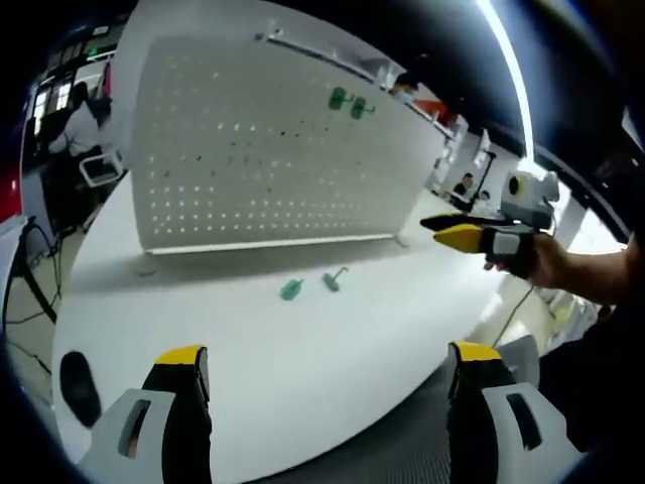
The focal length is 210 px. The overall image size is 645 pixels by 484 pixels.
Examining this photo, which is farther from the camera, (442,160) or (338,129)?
(442,160)

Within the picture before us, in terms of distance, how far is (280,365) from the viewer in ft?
0.809

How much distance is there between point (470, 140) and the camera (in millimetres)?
4064

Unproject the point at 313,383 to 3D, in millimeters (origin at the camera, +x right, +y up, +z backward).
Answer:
(-16, -178, -239)

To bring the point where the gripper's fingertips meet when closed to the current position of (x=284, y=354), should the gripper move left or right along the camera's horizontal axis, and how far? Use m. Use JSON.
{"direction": "left", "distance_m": 0.054}

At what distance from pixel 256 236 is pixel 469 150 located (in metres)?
5.809

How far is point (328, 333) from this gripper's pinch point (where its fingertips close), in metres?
0.208

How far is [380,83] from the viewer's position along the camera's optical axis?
2160mm

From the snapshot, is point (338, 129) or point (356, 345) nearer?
point (356, 345)

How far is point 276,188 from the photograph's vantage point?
0.369 meters

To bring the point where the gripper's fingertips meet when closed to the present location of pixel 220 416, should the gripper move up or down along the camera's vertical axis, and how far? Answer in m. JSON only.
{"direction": "down", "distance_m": 0.139}

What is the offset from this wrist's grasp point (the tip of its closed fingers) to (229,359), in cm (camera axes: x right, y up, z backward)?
(-12.1, -9.3, -10.3)

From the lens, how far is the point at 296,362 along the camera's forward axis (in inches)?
10.15

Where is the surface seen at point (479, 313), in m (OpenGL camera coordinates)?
(0.439, -0.189, -0.479)

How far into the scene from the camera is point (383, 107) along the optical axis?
35.8 centimetres

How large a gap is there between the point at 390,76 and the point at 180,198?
10.456 feet

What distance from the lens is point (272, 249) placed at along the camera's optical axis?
44.0 centimetres

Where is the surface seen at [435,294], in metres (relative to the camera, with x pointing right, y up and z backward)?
(0.281, -0.123, -0.489)

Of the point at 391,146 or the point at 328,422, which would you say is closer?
the point at 328,422

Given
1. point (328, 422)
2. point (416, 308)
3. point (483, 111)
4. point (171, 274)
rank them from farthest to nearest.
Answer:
point (483, 111) → point (416, 308) → point (171, 274) → point (328, 422)

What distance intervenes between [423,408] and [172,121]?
1.819ft

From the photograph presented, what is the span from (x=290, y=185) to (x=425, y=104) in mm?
4391

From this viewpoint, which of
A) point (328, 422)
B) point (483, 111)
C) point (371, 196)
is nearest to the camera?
point (328, 422)

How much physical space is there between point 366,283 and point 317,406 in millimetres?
277

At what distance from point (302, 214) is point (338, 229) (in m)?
0.118

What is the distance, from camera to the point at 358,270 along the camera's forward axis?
47.3cm

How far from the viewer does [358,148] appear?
40.1 centimetres
